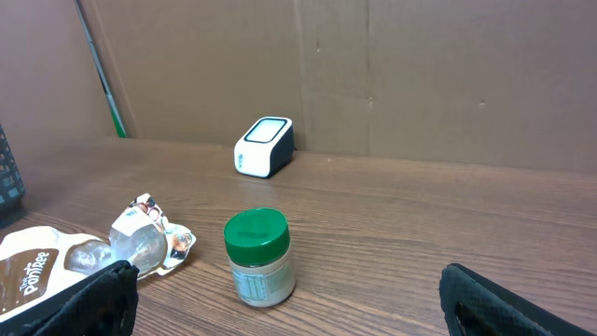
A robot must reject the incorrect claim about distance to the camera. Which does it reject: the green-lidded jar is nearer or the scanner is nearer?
The scanner is nearer.
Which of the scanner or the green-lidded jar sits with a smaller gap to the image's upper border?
The scanner.
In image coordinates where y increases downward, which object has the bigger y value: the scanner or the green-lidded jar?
The green-lidded jar.
